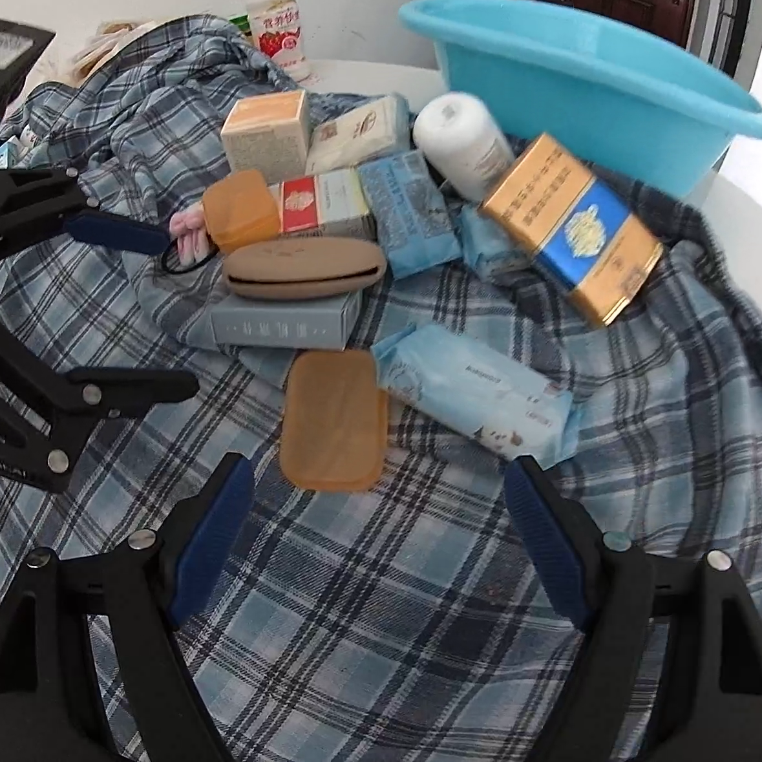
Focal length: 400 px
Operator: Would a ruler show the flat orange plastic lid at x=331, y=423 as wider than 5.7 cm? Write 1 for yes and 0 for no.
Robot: 0
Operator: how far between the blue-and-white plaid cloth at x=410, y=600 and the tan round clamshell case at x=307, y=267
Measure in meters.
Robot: Looks like 0.14 m.
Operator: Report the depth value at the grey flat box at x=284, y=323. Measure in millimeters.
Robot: About 167 mm.
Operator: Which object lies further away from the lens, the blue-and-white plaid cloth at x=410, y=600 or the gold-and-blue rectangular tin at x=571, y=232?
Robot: Farther: the gold-and-blue rectangular tin
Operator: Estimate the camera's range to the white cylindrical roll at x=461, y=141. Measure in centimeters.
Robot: The depth is 16 cm.
